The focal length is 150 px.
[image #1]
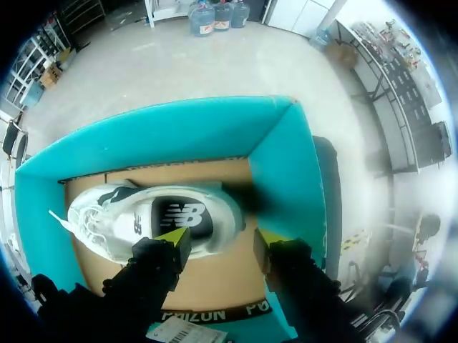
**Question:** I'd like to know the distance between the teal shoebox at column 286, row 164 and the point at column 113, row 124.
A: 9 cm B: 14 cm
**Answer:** B

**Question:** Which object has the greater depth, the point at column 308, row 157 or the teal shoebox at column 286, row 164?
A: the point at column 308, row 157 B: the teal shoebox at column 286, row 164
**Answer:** B

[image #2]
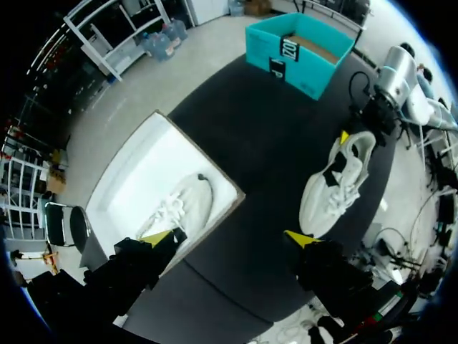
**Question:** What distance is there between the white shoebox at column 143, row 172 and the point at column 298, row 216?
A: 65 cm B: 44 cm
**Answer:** B

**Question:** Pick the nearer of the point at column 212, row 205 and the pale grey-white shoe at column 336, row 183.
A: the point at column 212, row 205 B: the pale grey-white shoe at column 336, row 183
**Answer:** B

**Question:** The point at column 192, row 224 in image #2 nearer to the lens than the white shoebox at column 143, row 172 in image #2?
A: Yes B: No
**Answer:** A

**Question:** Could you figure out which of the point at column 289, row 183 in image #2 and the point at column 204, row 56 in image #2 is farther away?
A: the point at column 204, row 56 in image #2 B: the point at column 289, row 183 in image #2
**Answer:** A

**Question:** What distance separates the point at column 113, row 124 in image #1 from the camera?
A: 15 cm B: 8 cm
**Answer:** B

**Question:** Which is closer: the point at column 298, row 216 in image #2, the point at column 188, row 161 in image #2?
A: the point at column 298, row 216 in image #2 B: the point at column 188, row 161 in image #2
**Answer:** A

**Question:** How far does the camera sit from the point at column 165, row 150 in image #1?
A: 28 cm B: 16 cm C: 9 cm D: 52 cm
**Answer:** B

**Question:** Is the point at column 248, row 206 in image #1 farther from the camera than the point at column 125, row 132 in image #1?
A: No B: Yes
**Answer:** B

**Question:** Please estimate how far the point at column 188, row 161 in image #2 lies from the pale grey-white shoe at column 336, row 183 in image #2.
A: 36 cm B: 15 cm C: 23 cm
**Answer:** A

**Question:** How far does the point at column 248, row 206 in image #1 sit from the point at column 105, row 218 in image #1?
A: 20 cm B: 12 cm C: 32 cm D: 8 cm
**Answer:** A

